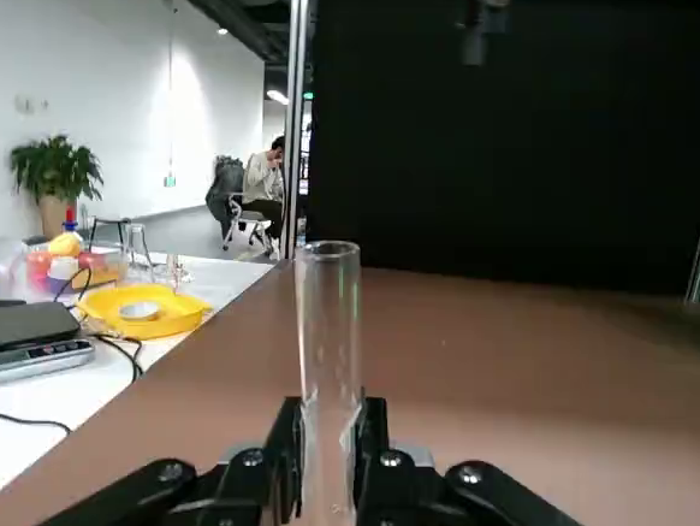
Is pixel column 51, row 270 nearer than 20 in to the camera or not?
no
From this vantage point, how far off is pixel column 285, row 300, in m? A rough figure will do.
I'd estimate 0.99 m.
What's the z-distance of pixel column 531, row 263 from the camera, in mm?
I'd estimate 1316 mm.
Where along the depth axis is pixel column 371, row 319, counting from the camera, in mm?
Approximately 909 mm.
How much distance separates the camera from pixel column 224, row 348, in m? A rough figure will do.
Around 0.72 m.
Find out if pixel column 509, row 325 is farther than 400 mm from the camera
yes
